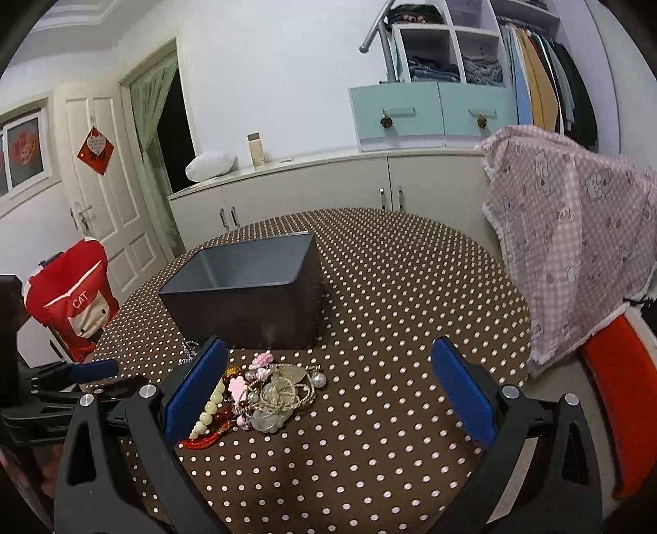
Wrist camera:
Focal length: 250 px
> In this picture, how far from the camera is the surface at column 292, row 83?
approximately 114.2 cm
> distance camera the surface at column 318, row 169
approximately 95.4 cm
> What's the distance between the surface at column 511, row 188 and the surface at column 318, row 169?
approximately 75.6 cm
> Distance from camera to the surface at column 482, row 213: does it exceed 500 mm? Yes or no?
yes
